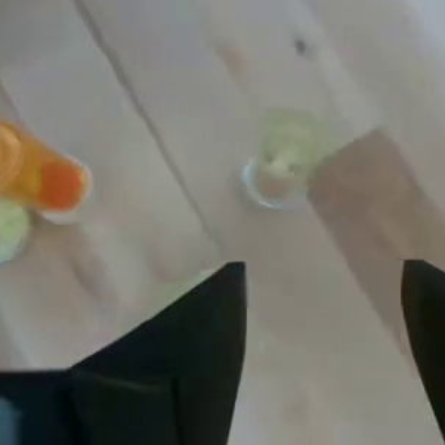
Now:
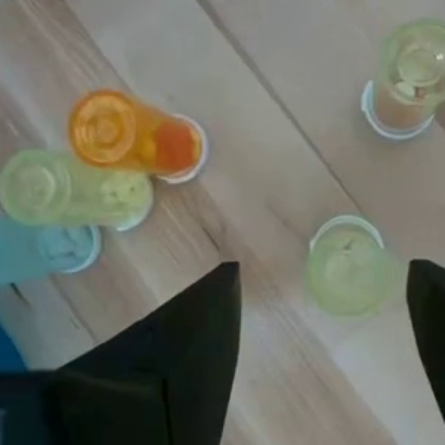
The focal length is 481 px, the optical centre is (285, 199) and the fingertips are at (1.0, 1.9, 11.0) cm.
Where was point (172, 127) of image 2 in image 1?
[60, 165]
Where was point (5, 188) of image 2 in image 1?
out of view
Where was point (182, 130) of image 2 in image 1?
[70, 170]
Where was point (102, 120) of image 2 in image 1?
out of view
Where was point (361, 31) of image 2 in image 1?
[252, 110]
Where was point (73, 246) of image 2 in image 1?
out of view
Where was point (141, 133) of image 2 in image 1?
[27, 166]
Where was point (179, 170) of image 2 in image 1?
[61, 208]
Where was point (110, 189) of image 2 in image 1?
out of view
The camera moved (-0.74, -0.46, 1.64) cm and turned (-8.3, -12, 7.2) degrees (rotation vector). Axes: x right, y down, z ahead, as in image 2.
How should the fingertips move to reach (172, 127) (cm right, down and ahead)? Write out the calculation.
Same point in image 1: (60, 165)
Lens distortion: small
With the camera's turn undone = (60, 165) rotated by (8.3, 12, -7.2) degrees = (164, 120)
Parallax in x = 164 - 172 = -8 px, too small to triangulate
Depth ≈ 16.6 cm
Right of the camera = (x - centre x) · depth / focal length = (172 - 285) · 16.6 / 481 = -3.9 cm
Down from the camera = (y - centre y) · depth / focal length = (127 - 199) · 16.6 / 481 = -2.5 cm
From the fingertips = (right, down, depth) - fingertips = (-3.9, -2.5, 16.6) - (1.0, 1.9, 11.0) = (-4.9, -4.4, 5.6) cm
Between the fingers? no
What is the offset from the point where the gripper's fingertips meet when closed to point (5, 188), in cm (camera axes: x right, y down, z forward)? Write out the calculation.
Same point in image 1: out of view, so can't triangulate
Depth ≈ 13.8 cm
Right of the camera = (x - centre x) · depth / focal length = (5 - 285) · 13.8 / 481 = -8.0 cm
Down from the camera = (y - centre y) · depth / focal length = (188 - 199) · 13.8 / 481 = -0.3 cm
From the fingertips = (right, down, depth) - fingertips = (-8.0, -0.3, 13.8) - (1.0, 1.9, 11.0) = (-9.0, -2.2, 2.8) cm
Between the fingers? no
